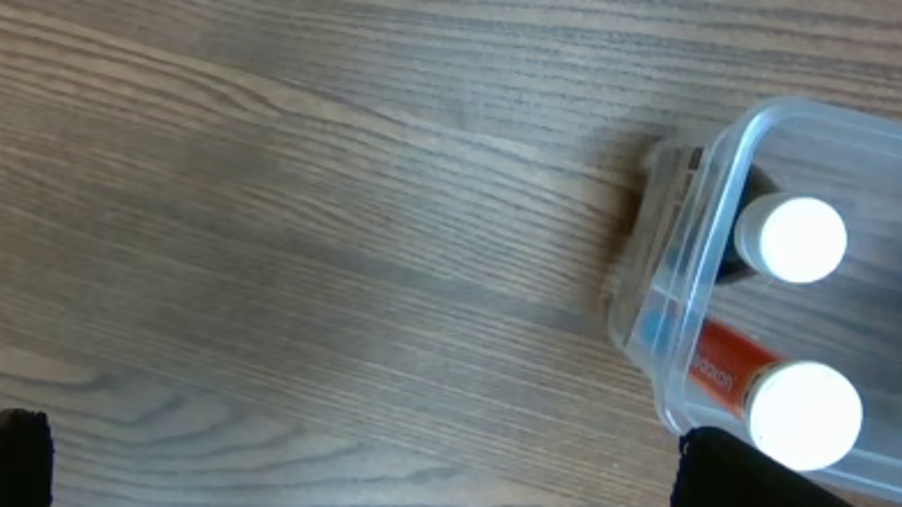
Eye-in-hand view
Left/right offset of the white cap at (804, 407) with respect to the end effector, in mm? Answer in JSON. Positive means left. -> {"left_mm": -139}
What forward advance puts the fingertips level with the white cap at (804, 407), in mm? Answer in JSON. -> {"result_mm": 107}
